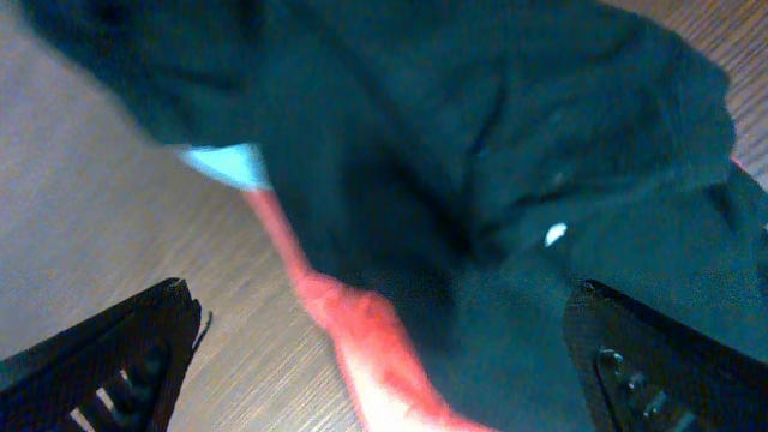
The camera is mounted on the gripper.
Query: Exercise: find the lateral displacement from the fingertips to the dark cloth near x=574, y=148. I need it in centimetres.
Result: 7.8 centimetres right.
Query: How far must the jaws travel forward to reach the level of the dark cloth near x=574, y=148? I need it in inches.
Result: 3.2 inches.
